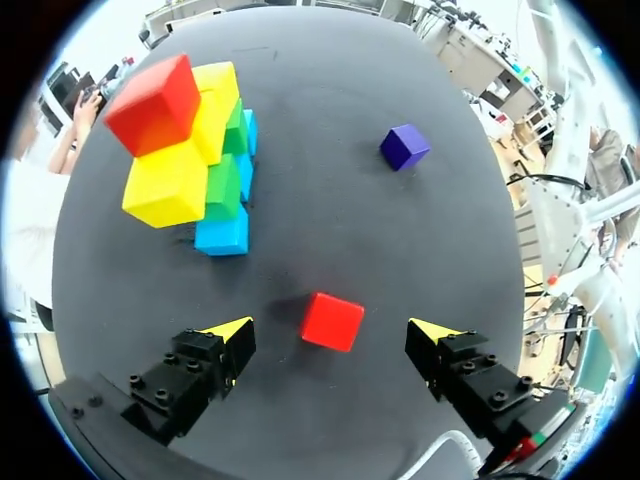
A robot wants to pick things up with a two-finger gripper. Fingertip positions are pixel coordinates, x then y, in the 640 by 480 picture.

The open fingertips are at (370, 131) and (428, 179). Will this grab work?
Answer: Yes

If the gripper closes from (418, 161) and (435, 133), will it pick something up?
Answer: No

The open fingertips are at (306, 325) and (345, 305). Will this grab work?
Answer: No

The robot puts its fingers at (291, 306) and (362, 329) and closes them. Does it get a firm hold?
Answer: Yes

